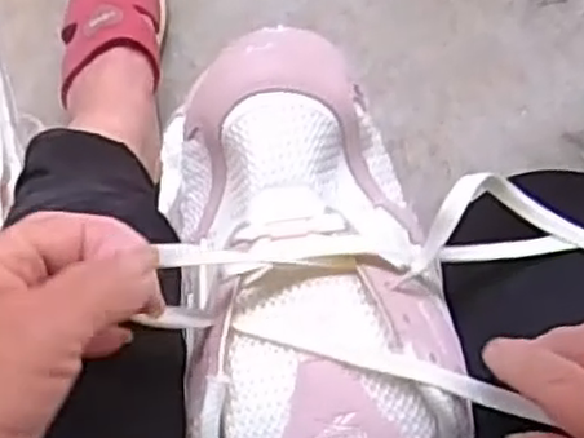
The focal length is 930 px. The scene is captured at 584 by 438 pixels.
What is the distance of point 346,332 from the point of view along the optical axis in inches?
14.29

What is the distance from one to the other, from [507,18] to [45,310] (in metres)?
0.68

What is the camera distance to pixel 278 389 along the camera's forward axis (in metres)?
0.35

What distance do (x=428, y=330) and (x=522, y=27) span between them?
1.835 ft

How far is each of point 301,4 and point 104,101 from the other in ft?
0.69

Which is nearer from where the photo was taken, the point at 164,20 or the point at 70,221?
the point at 70,221

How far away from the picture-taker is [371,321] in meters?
0.36

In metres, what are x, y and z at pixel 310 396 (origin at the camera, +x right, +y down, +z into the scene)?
(0.007, 0.067, 0.349)

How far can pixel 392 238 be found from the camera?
0.39 m

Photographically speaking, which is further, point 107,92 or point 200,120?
point 107,92

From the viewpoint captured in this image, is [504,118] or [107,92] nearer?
[107,92]

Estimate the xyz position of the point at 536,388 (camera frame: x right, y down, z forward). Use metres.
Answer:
(0.082, 0.057, 0.308)

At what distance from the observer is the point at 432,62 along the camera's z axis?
828mm

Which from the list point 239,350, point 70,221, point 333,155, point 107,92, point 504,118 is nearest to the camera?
point 70,221

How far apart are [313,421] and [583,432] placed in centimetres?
10.1

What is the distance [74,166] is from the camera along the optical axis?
550 millimetres

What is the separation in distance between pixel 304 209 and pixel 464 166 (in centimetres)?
45.7

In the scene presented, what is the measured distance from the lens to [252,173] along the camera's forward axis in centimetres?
38.1

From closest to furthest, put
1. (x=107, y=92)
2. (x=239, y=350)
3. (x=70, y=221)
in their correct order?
(x=70, y=221), (x=239, y=350), (x=107, y=92)

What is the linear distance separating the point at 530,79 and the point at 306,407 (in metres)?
0.56

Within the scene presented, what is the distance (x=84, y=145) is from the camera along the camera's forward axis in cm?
60.8

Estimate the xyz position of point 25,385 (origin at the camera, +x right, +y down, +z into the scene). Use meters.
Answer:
(-0.075, 0.047, 0.262)

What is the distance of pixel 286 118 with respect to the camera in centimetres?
38.3
